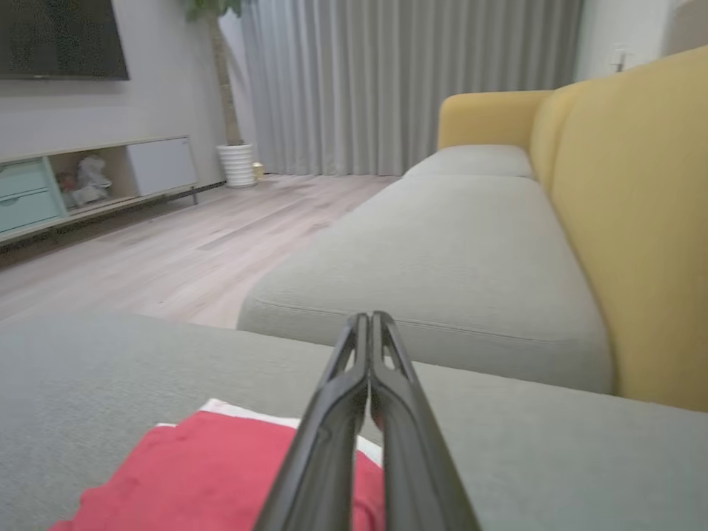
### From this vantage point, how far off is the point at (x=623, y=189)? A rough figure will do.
Roughly 0.54 meters.

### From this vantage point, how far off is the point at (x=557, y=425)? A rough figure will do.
Roughly 0.26 meters.

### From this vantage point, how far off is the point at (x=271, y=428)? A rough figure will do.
Roughly 0.22 meters.

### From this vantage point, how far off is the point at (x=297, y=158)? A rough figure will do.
Roughly 4.02 meters.

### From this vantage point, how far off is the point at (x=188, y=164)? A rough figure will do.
Roughly 2.70 meters.

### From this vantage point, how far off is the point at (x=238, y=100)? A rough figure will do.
Roughly 3.67 meters.

